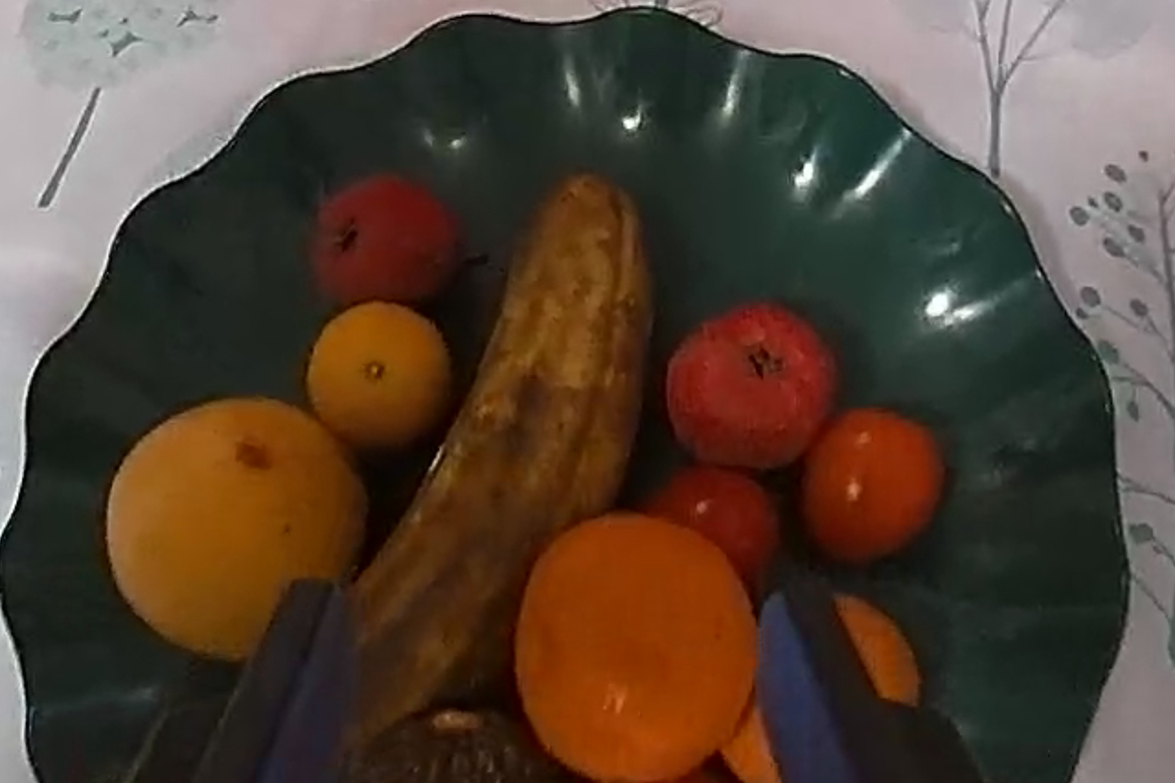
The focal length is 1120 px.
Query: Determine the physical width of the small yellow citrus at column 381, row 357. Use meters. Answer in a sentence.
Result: Side to side, the width of the small yellow citrus at column 381, row 357 is about 0.030 m.
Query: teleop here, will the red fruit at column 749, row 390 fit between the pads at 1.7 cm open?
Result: nope
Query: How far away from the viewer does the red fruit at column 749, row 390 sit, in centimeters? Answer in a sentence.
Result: The distance between the lens and the red fruit at column 749, row 390 is 21.8 cm.
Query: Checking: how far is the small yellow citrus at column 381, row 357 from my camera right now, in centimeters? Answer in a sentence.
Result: Relative to the camera, the small yellow citrus at column 381, row 357 sits at a depth of 22.6 cm.
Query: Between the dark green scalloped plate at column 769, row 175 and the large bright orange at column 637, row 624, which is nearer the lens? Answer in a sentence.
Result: Out of the large bright orange at column 637, row 624 and the dark green scalloped plate at column 769, row 175, closest to the camera is the large bright orange.
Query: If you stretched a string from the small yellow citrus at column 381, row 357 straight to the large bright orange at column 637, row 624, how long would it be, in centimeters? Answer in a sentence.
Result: The vector from the small yellow citrus at column 381, row 357 to the large bright orange at column 637, row 624 has a length of 8.0 cm.
